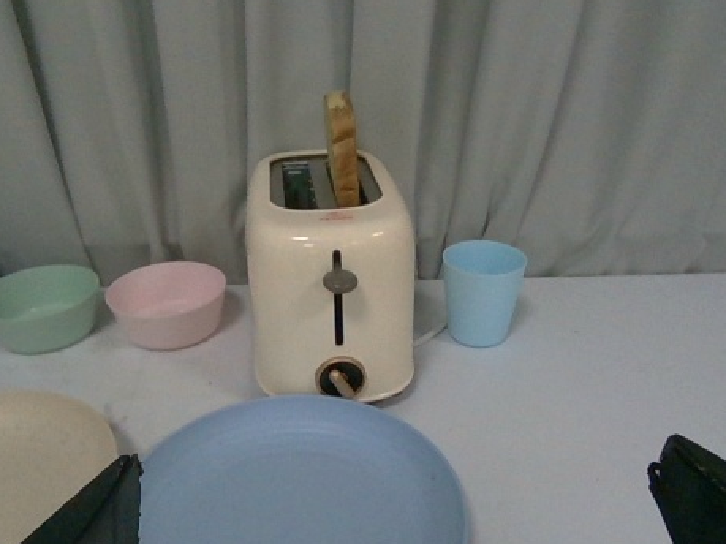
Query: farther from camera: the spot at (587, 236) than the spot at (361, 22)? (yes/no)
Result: yes
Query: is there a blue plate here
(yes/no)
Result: yes
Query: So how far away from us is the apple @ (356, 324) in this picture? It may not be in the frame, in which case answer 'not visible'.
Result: not visible
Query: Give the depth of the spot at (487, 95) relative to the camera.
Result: approximately 60.8 cm
